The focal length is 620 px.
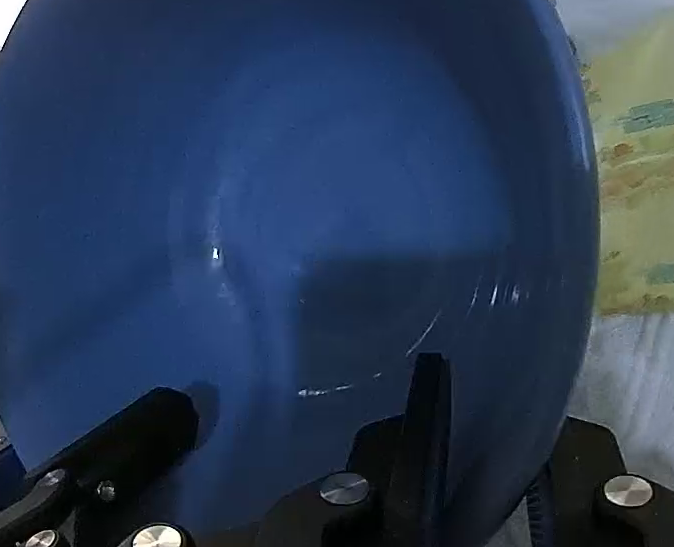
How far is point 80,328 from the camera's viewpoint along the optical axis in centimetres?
17.3

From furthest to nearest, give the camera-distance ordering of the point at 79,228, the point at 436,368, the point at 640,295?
the point at 79,228, the point at 640,295, the point at 436,368

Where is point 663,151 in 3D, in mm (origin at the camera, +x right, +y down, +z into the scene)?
(74, -27, 125)

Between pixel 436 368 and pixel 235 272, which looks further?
pixel 235 272

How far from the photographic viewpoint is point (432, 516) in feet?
0.260

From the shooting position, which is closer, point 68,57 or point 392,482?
point 392,482

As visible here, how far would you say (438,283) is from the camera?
15.5 centimetres

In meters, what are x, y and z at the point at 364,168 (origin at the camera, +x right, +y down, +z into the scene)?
(0.007, -0.028, 0.162)

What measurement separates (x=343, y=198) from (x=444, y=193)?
3.0cm

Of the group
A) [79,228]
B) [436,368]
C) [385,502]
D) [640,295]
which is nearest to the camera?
[385,502]

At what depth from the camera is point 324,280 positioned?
174 mm

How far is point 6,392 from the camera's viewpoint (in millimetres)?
156

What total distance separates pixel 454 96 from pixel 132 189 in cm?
9.9

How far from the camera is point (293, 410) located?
0.172 m

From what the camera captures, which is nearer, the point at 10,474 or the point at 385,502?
the point at 385,502

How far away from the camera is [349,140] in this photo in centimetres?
16.2

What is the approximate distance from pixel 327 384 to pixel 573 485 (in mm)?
97

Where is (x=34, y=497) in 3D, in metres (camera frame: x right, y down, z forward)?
(-0.064, 0.046, 0.111)

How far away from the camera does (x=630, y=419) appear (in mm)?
139

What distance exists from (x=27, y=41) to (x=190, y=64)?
49 mm

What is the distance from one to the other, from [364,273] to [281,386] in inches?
1.62

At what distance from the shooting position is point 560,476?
8.2 cm

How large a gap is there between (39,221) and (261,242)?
6.8 centimetres
